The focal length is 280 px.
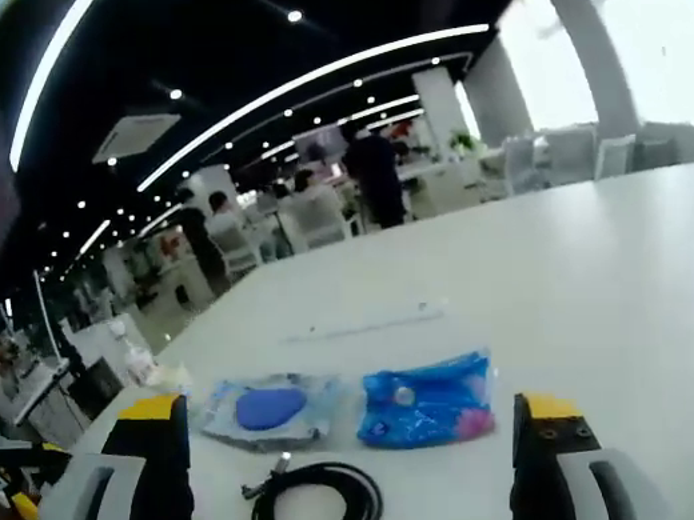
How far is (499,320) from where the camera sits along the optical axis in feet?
1.081

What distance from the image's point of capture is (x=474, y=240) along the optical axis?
61.6 cm

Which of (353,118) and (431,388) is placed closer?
(431,388)

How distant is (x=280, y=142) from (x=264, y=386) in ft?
19.007

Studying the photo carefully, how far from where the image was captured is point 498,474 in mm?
150

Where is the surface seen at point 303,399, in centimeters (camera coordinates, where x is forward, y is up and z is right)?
(31.2, -16.9, -5.3)

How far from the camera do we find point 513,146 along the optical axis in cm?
201.1

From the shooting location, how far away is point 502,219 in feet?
2.249

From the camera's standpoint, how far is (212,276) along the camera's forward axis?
3.386 m

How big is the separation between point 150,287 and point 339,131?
433.9 centimetres

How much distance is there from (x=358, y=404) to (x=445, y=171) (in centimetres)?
292.7

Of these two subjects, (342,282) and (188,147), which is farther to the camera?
(188,147)

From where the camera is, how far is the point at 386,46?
3.056m

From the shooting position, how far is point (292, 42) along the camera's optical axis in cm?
270.3

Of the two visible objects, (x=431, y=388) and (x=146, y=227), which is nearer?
(x=431, y=388)

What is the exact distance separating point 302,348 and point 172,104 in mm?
3634

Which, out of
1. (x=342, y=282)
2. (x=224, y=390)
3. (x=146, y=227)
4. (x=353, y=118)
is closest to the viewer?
(x=224, y=390)

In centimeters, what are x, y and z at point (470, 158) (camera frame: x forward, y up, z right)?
(275.4, 113.3, 134.2)

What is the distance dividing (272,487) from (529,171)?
8.804 feet

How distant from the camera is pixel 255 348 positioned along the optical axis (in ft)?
1.641

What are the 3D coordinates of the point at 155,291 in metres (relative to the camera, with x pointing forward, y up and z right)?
(4.454, -0.545, -3.627)

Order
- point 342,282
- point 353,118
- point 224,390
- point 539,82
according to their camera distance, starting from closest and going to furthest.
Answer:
point 224,390
point 342,282
point 539,82
point 353,118

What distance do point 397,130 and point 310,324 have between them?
18.341ft
